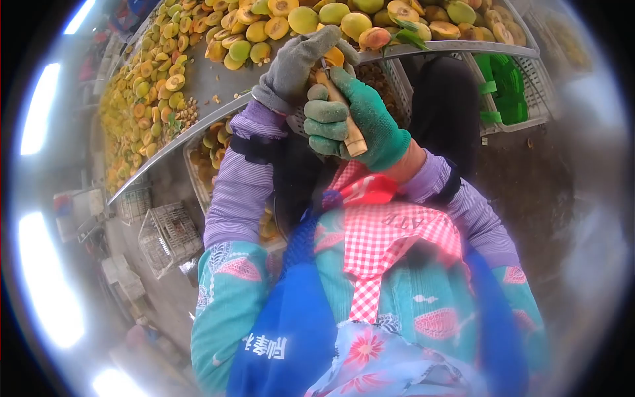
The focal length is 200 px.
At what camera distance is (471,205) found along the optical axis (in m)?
0.222

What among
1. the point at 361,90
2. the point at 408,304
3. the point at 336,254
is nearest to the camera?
the point at 408,304

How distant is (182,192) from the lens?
3.680 ft

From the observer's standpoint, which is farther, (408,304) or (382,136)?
(382,136)

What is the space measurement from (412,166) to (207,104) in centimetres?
53.3

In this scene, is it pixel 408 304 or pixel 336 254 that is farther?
pixel 336 254

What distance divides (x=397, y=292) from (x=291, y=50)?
282 millimetres

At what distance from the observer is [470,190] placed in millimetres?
228

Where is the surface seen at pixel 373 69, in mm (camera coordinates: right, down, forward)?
(184, -495, 663)

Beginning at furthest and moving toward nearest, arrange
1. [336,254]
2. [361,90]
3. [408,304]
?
[336,254]
[361,90]
[408,304]

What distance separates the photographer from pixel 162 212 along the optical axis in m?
0.956

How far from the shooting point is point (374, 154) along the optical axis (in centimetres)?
21.6

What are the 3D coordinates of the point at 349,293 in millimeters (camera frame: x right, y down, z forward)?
(22, 94, 181)

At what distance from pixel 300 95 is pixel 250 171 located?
0.120m

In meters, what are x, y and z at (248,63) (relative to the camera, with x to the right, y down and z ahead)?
(-0.190, -0.323, 0.389)

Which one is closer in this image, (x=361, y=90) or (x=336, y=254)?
(x=361, y=90)

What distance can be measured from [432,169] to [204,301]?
30.7cm

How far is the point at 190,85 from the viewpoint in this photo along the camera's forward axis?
0.459 meters

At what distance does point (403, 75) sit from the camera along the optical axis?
1.386 feet

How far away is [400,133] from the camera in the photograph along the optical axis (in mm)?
213

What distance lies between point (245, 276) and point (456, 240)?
23.2 centimetres

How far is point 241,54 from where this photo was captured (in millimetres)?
363

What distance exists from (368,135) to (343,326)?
17.6cm
